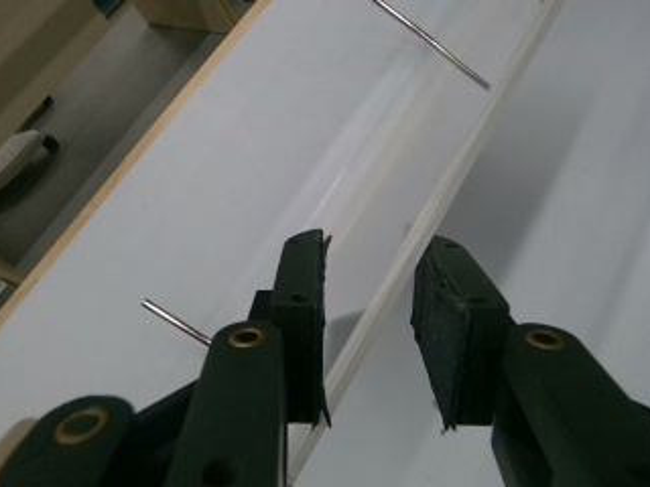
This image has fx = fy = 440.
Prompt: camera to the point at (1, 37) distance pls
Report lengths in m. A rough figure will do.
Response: approximately 1.13 metres

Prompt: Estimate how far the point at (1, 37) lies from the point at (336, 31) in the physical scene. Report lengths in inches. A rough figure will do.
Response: approximately 44 inches

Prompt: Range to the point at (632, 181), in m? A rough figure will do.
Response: approximately 0.27 metres

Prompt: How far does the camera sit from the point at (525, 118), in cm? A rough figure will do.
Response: approximately 32 centimetres

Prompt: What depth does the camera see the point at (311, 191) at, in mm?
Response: approximately 358 millimetres

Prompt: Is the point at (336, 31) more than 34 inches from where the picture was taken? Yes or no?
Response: no

